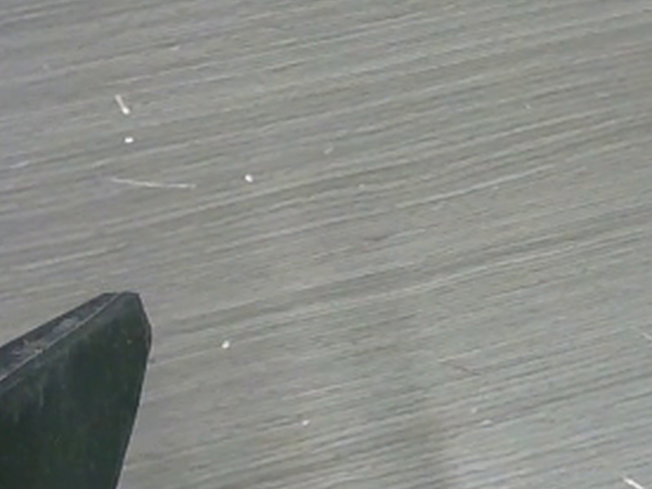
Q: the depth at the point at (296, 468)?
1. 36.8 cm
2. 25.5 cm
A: 1.
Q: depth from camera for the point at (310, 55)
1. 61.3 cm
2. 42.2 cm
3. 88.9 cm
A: 2.
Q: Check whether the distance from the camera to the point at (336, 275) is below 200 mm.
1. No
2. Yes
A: 1.
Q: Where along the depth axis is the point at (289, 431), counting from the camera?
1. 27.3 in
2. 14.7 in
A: 2.
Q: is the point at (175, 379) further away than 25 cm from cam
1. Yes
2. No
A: 1.
